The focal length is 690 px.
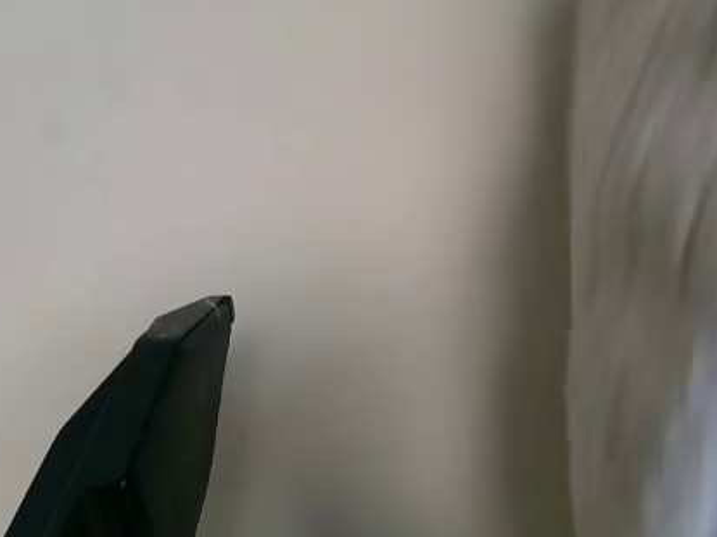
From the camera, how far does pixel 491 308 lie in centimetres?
19.0

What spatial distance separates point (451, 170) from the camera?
0.705ft

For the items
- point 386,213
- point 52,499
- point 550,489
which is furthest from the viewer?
point 386,213

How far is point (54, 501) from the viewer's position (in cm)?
7.2

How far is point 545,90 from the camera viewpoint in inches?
8.98

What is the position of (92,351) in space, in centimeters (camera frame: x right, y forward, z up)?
(-7.4, 19.1, -2.3)

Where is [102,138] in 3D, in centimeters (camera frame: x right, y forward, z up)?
(-8.6, 22.8, 4.4)

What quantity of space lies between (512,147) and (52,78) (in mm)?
165

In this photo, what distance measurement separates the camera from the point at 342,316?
0.192m

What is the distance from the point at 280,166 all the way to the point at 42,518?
16.0 cm

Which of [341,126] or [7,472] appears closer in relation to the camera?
[7,472]

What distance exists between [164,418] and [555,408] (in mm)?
117

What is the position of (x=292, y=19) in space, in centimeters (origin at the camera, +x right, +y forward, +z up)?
(-2.5, 25.2, 9.3)

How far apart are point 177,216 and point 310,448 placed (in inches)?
3.35

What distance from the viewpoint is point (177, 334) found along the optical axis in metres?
0.103

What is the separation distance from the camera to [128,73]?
0.242 m

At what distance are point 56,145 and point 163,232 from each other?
0.055 m

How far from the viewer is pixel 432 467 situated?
6.67 inches

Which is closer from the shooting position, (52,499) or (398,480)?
(52,499)

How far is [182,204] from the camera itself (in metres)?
0.213

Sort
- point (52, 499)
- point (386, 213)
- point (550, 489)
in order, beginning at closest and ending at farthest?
1. point (52, 499)
2. point (550, 489)
3. point (386, 213)

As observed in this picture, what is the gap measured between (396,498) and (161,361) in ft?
0.296
